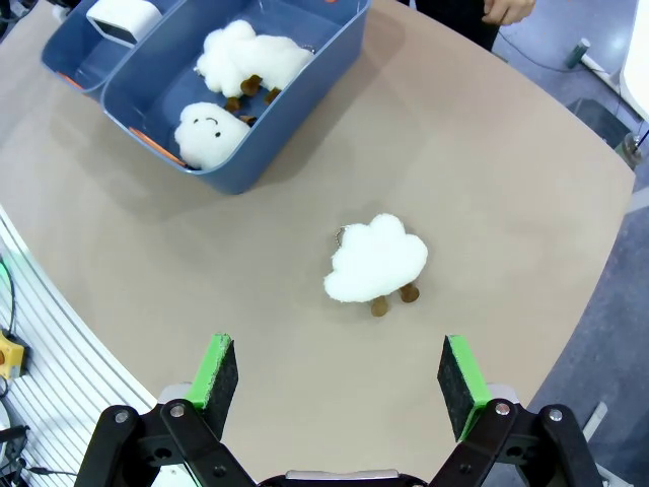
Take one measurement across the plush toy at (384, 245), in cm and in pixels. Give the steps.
Real size ≈ 8.6 cm
Edge pixels: (366, 301), (394, 216)
Size in the image = √((394 − 366)² + (301 − 216)²) = 89 px
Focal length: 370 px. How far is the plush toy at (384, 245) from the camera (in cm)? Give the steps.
Depth = focal length × real size ÷ size in the image = 370 × 8.6 ÷ 89 = 35.8 cm
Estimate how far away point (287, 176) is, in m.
0.400
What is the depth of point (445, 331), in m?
0.367
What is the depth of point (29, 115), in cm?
45.2
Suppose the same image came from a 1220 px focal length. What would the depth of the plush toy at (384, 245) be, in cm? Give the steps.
Depth = focal length × real size ÷ size in the image = 1220 × 8.6 ÷ 89 = 117.9 cm
